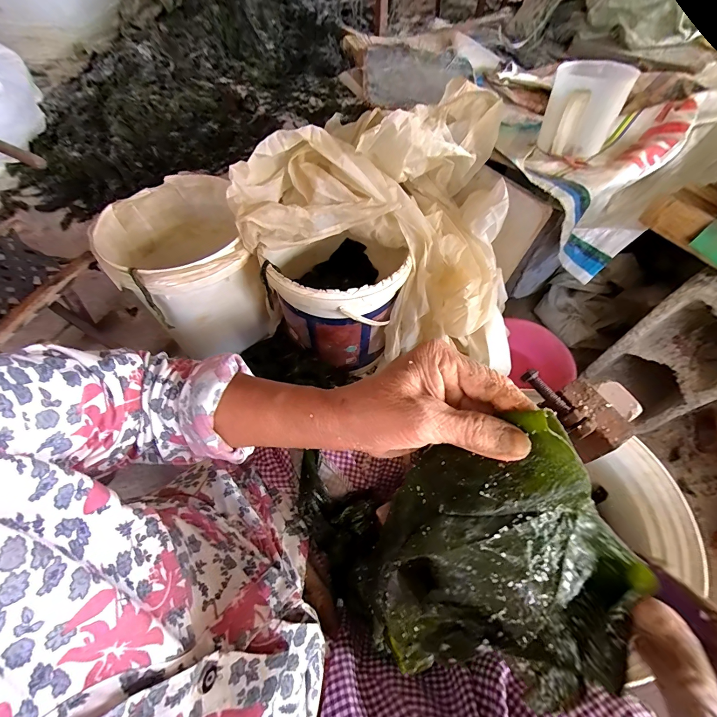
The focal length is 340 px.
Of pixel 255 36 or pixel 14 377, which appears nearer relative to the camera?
pixel 14 377

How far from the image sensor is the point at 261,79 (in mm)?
1622

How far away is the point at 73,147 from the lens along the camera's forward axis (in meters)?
1.131

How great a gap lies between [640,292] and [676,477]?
460mm

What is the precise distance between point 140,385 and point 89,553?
10.6cm

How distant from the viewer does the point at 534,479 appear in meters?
0.175

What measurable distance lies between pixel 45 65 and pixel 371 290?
68.23 inches

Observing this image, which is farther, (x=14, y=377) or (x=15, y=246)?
(x=15, y=246)

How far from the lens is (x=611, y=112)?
2.073ft

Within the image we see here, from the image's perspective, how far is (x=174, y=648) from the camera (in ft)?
0.653

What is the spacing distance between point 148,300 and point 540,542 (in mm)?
675

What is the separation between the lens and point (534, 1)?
1.025 m

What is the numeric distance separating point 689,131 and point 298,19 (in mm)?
1923

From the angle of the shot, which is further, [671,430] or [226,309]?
[671,430]

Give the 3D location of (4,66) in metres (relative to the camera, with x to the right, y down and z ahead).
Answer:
(-1.039, -0.857, 1.001)

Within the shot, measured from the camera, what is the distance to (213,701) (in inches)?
8.25

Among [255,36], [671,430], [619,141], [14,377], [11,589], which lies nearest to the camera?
[11,589]

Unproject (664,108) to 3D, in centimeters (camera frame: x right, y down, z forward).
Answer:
(63.8, -52.2, 71.3)

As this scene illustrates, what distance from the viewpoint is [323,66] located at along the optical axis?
1821 millimetres

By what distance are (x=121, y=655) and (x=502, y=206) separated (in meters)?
0.742

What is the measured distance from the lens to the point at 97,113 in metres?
1.184

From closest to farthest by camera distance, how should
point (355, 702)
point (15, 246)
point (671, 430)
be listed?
point (355, 702), point (15, 246), point (671, 430)

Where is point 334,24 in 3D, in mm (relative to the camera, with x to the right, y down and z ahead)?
(-119, -1691, 1730)
